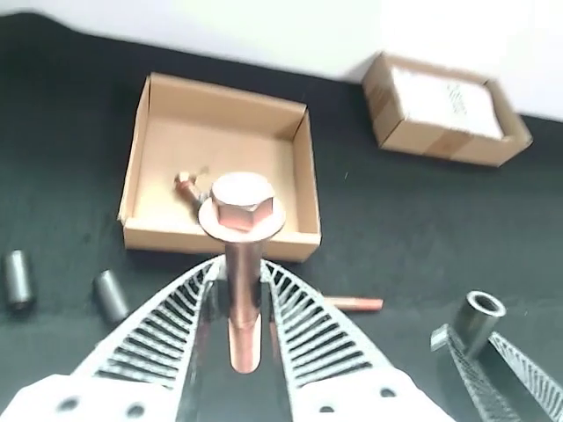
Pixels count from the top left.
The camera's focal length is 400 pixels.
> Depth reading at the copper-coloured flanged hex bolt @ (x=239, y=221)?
10.1cm
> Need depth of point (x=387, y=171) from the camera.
44.1cm
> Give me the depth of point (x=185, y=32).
45.5cm
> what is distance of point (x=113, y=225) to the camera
31.6cm
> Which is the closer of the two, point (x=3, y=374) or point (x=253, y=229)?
Point (x=253, y=229)
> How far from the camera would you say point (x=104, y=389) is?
7.4cm
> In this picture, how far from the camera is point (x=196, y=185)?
35.7cm
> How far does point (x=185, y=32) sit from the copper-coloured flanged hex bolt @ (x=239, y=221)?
42.2cm
